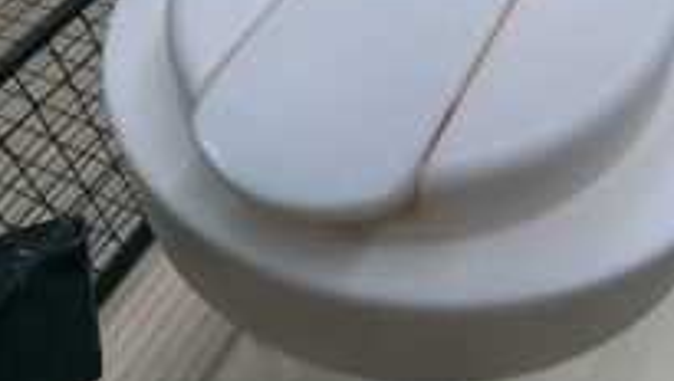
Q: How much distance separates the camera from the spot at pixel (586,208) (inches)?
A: 3.0 in.
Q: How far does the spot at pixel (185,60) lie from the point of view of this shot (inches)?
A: 3.2 in.
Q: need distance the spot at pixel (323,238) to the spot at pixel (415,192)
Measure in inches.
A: 0.5 in.
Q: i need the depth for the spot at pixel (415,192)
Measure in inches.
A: 2.8 in.
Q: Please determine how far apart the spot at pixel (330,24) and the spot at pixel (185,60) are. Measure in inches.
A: 0.7 in.
